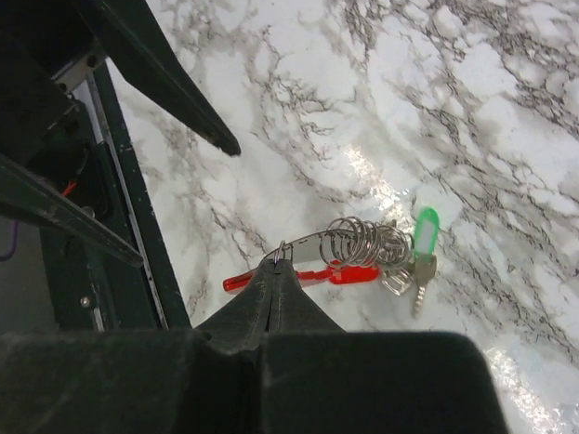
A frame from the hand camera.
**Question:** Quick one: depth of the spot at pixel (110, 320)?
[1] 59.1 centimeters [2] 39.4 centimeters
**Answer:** [2]

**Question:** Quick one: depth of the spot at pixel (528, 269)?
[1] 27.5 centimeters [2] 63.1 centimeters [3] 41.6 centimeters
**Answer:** [1]

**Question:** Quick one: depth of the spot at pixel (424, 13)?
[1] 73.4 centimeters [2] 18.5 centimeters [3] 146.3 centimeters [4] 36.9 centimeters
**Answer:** [4]

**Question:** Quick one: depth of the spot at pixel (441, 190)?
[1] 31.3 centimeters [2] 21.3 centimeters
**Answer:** [1]

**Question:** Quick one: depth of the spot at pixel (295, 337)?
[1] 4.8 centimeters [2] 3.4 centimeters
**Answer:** [2]

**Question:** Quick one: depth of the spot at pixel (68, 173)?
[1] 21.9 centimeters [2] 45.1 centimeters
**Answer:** [2]

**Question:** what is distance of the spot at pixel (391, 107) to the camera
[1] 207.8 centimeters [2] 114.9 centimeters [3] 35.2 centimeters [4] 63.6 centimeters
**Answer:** [3]

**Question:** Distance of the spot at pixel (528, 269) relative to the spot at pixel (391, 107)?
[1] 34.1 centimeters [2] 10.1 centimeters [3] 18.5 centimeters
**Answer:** [3]

